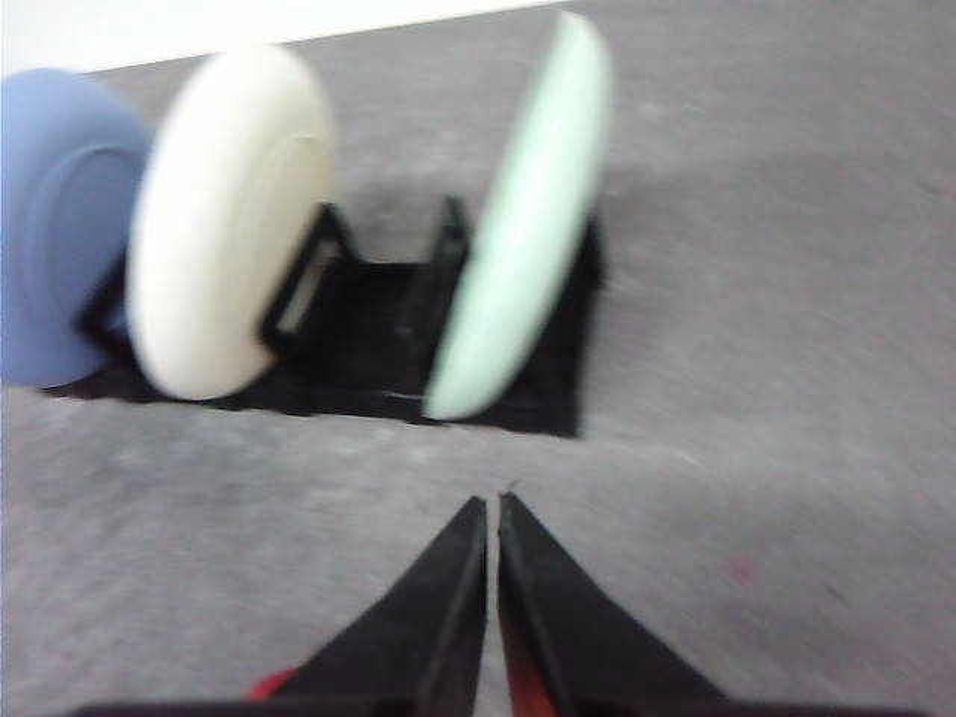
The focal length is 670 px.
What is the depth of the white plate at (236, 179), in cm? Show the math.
True size: about 18.0 cm
Opposite edges: (165, 391), (283, 51)
Apparent size = sqrt((283 - 165)^2 + (391 - 51)^2) = 360 px
Distance = focal length * true size / apparent size = 670 * 18.0 / 360 = 33.5 cm
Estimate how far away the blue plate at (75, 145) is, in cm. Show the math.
True size: about 18.3 cm
Opposite edges: (74, 75), (74, 380)
Apparent size = 380 - 75 = 305 px
Distance = focal length * true size / apparent size = 670 * 18.3 / 305 = 40.2 cm
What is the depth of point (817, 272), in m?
0.38
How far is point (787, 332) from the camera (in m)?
0.36
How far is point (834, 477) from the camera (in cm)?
31.2
